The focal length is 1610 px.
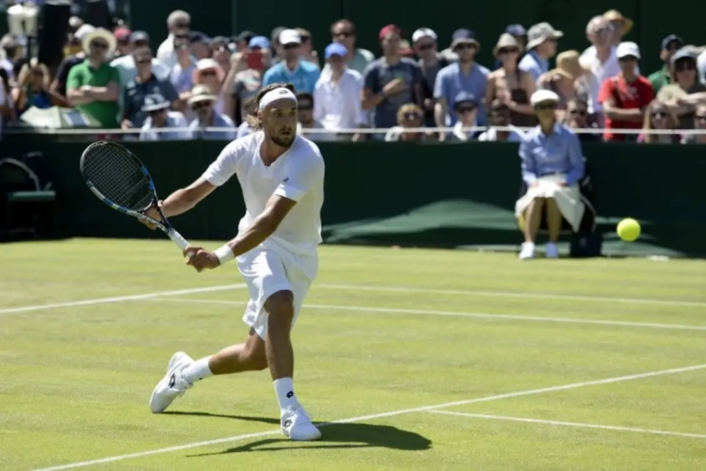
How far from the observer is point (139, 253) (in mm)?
18719

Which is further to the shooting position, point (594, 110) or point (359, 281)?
point (594, 110)

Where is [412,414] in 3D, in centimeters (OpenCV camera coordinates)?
(32, 96, 859)

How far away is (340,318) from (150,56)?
8.79 meters

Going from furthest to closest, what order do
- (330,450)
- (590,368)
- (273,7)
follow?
(273,7) > (590,368) > (330,450)

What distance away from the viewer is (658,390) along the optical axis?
9.40 meters

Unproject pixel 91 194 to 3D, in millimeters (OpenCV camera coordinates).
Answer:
(-3448, -541, 21250)

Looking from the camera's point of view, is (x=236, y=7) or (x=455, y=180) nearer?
(x=455, y=180)

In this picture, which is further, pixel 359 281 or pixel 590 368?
pixel 359 281

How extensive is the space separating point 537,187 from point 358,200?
2.62 m

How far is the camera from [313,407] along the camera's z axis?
8.83m

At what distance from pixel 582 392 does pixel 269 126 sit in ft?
8.50

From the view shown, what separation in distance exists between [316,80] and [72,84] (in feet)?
11.7

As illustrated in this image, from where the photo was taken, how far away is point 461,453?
7.52 m

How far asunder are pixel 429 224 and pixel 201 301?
5553mm

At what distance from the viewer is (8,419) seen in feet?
27.6

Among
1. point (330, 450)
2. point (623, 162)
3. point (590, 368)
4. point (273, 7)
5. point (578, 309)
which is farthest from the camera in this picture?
point (273, 7)

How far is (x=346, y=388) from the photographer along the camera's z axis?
373 inches

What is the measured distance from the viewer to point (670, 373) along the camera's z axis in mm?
10016

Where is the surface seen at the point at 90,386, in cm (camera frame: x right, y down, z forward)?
(-155, 89, 953)

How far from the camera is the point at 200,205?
66.8 feet

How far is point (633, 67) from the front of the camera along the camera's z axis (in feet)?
58.9

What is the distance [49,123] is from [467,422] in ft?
45.8
